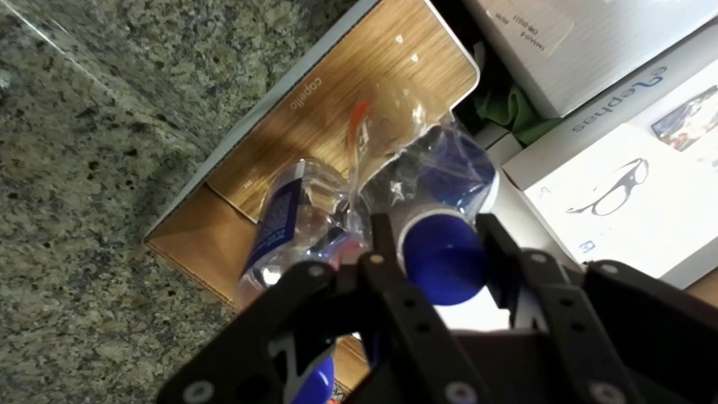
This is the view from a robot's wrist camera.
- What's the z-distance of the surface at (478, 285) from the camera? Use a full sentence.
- The surface at (478, 285) appears at a camera distance of 14.8 cm.
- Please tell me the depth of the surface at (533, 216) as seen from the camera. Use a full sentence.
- From where the picture was taken, the surface at (533, 216) is about 33.5 cm away.
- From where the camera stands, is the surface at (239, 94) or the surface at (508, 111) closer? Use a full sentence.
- Of the surface at (239, 94) and the surface at (508, 111), the shallower in depth is the surface at (508, 111).
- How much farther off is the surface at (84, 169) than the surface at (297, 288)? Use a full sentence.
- In this image, the surface at (84, 169) is behind the surface at (297, 288) by roughly 23.9 cm.
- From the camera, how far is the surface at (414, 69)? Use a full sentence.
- The surface at (414, 69) is at a depth of 28.9 cm.
